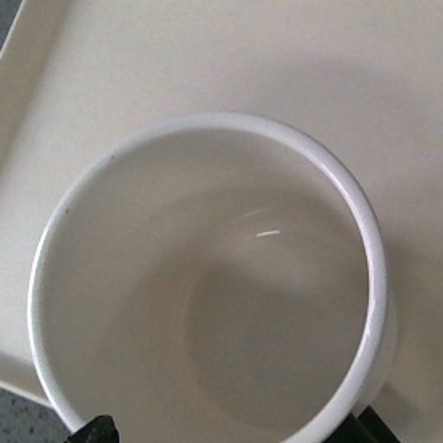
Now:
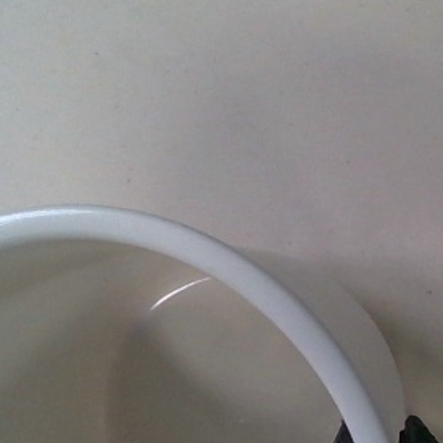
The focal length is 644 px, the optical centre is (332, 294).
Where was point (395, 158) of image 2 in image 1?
[366, 123]
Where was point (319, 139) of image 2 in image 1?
[311, 128]
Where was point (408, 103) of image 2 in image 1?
[364, 86]
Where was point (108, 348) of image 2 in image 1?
[207, 305]
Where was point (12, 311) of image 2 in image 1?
[138, 245]
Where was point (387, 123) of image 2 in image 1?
[353, 102]
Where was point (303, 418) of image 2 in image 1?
[354, 314]
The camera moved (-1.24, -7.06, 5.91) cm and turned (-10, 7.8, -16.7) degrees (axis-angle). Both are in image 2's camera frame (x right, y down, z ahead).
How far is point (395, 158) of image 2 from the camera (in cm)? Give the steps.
Match in image 1: (366, 123)
Lens distortion: small
With the camera's turn undone = (366, 123) rotated by (10, -7.8, 16.7) degrees = (346, 3)
Parallax in y = 3 − 158 = -155 px
Pixels from centre = 3 − 294 = -291 px
Depth = (focal length × move down − pixels from centre × move ahead) / parallax = (644 × (-7.06) − (-291) × 5.91) / (-155) = (-4546.64 − (-1719.81)) / (-155) = -2826.83 / (-155) = 18.2 cm
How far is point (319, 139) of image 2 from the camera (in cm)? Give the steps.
Match in image 1: (311, 128)
Lens distortion: small
With the camera's turn undone = (311, 128) rotated by (10, -7.8, 16.7) degrees = (289, -12)
Parallax in y = -12 − 139 = -151 px
Pixels from centre = -12 − 294 = -306 px
Depth = (focal length × move down − pixels from centre × move ahead) / parallax = (644 × (-7.06) − (-306) × 5.91) / (-151) = (-4546.64 − (-1808.46)) / (-151) = -2738.18 / (-151) = 18.1 cm
